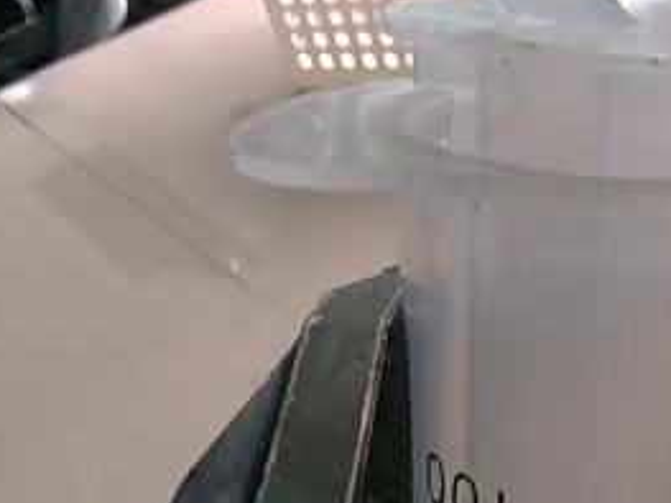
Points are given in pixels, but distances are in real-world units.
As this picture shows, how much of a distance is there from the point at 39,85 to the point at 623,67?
709 millimetres

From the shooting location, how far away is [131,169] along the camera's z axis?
23.55 inches

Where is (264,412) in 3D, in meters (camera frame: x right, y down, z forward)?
(-0.005, 0.012, 0.074)

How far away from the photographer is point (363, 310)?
85 millimetres

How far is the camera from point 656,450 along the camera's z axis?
74 mm

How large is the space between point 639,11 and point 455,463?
3.8cm

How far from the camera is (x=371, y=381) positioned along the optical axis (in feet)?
0.25

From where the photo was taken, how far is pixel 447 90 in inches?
2.97

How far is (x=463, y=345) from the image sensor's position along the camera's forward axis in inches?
3.06

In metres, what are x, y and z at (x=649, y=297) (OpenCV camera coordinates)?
(0.022, 0.003, 0.070)

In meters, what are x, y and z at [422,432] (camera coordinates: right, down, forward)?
(0.007, 0.015, 0.084)

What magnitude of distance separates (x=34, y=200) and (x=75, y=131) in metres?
0.07

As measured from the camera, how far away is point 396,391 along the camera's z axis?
0.08 m

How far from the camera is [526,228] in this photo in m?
0.07

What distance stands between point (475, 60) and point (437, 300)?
1.9 cm

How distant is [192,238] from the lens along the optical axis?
0.52m

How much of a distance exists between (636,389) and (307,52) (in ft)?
1.74
